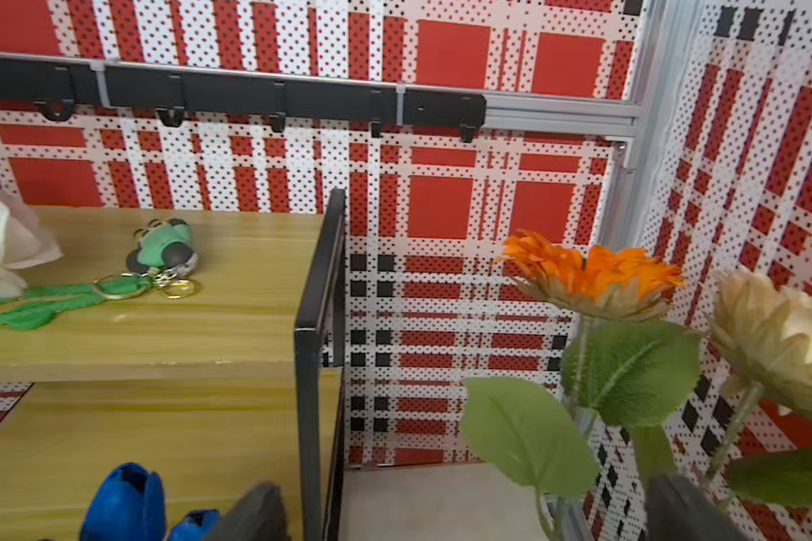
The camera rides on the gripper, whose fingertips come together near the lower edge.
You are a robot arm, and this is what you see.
[INFO] end effector to the green keychain at (x=160, y=260) axial: 23 centimetres.
[INFO] the leaf at (x=518, y=430) ahead of fingertips along the gripper's axis: 12 centimetres.
[INFO] the green keychain at (x=160, y=260) sideways distance from gripper: Left by 21 centimetres.
